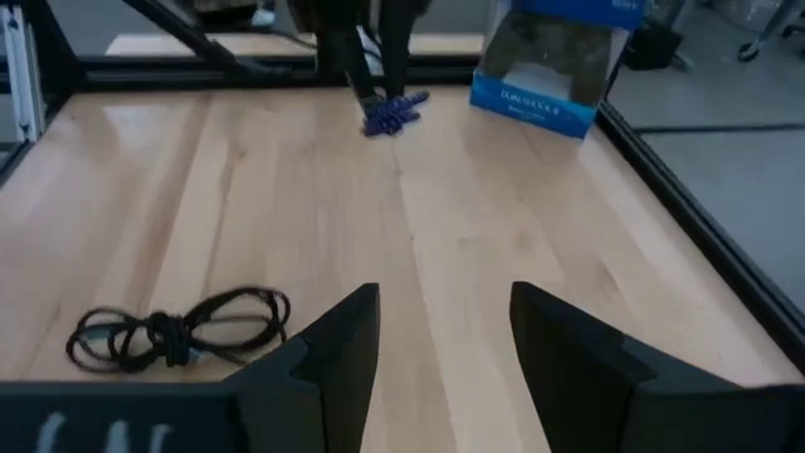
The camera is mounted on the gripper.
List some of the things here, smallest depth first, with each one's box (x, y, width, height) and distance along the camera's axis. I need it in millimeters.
1. black coiled cable: [65, 287, 226, 87], 309 mm
2. blue cardboard box: [470, 0, 174, 137], 501 mm

